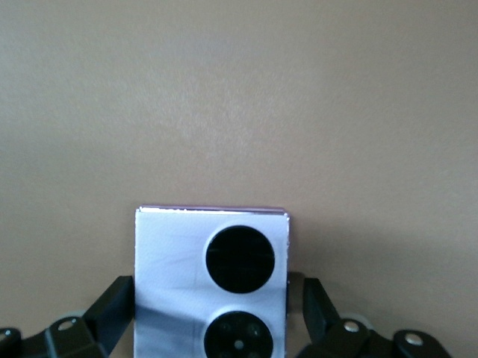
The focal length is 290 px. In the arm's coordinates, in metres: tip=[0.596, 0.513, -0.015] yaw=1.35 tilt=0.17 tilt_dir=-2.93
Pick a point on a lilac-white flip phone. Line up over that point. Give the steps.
Lilac-white flip phone: at (210, 282)
Going straight down, the gripper lands at: (221, 285)
Error right in the picture ≈ -0.001 m
Error up in the picture ≈ 0.011 m
Picture right, in the arm's axes = (cos(yaw), sin(yaw)) = (cos(1.35), sin(1.35)) = (0.219, 0.976)
Picture up, in the arm's axes = (-sin(yaw), cos(yaw)) = (-0.976, 0.219)
Move = error right × picture right + error up × picture up = -0.001 × (0.219, 0.976) + 0.011 × (-0.976, 0.219) = (-0.011, 0.001) m
Goal = tip + move = (0.596, 0.513) + (-0.011, 0.001) = (0.585, 0.514) m
Distance to move = √((-0.011)² + 0.001²) = 0.011 m
Lined up before moving (within 0.02 m)? 0.011 < 0.02, so yes
